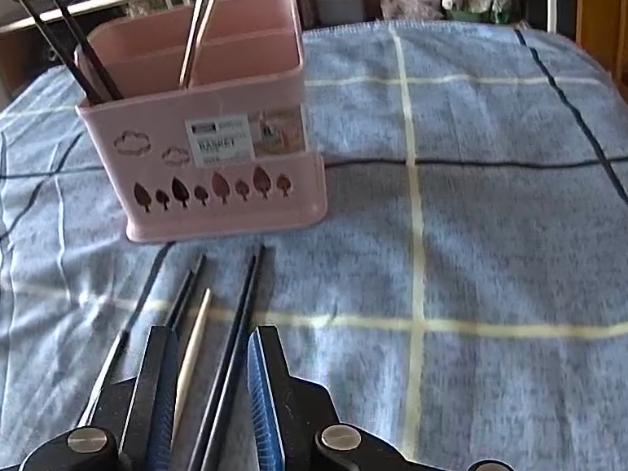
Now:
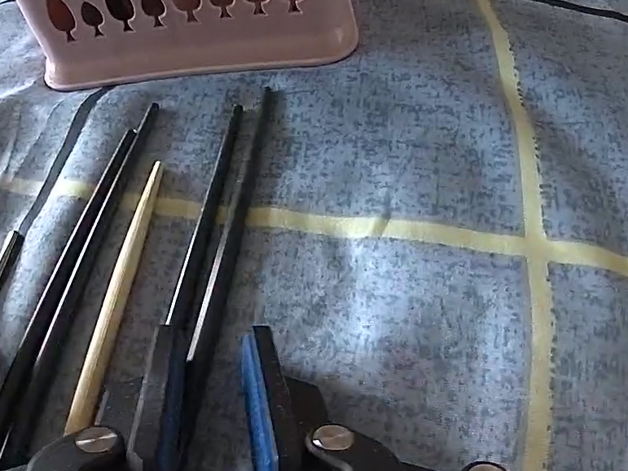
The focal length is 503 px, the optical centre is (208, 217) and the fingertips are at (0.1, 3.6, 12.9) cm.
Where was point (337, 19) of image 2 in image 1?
[313, 198]
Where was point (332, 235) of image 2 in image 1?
[305, 325]
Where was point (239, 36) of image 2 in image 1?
[253, 211]
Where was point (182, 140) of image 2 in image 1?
[221, 277]
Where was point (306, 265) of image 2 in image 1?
[290, 341]
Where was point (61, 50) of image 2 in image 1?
[140, 218]
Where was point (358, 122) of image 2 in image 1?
[322, 263]
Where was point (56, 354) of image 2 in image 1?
[155, 396]
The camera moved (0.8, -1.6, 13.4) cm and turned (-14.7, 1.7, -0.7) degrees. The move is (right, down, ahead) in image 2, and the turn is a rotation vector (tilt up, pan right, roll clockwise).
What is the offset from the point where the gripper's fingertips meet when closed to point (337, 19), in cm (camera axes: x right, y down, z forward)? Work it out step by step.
In image 1: (313, 198)
Lens distortion: too large to triangulate
Depth by eye ≈ 18.8 cm
Right of the camera ≈ 5.2 cm
Down from the camera ≈ -8.0 cm
Offset = (right, down, depth) - fingertips = (5.2, -8.0, 18.8) - (0.1, 3.6, 12.9) = (5.1, -11.6, 5.9) cm
Between the fingers? no
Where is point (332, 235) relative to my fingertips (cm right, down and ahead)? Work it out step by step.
In image 1: (305, 325)
Lens distortion: small
Without the rotation = (305, 325) rotated by (14.7, -1.7, 0.7) degrees = (287, 195)
Parallax in x = 287 - 332 = -45 px
Pixels from centre = 287 - 208 = 79 px
Depth = (focal length · move right - pixels from centre · move ahead) / parallax = (503 · 0.8 - 79 · 13.4) / (-45) = (402.4 - 1058.6) / (-45) = -656.2 / (-45) = 14.6 cm
Right of the camera = (x - centre x) · depth / focal length = (332 - 208) · 14.6 / 503 = 3.6 cm
Down from the camera = (y - centre y) · depth / focal length = (235 - 217) · 14.6 / 503 = 0.5 cm
Offset = (right, down, depth) - fingertips = (3.6, 0.5, 14.6) - (0.1, 3.6, 12.9) = (3.5, -3.1, 1.7) cm
Between the fingers? no
